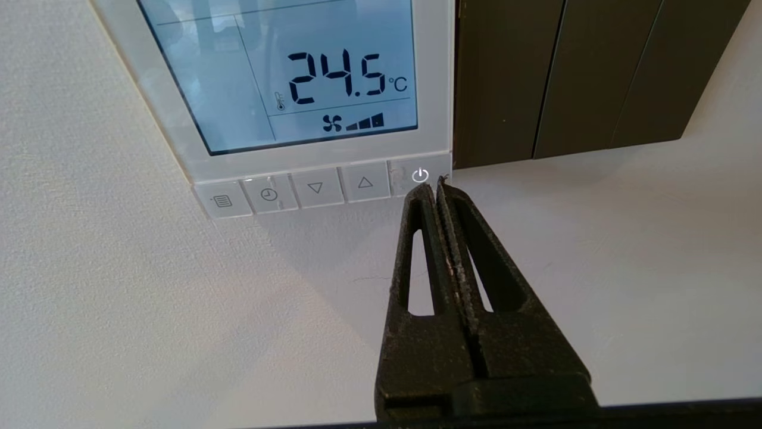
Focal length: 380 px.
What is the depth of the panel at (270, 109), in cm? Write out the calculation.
Actual size ≈ 8.5 cm
Edge pixels: (149, 109), (452, 109)
Size in the image = 452 - 149 = 303 px
Depth = focal length * actual size / size in the image = 380 * 8.5 / 303 = 10.7 cm
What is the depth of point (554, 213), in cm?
16.5
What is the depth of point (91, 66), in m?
0.114
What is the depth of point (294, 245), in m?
0.166
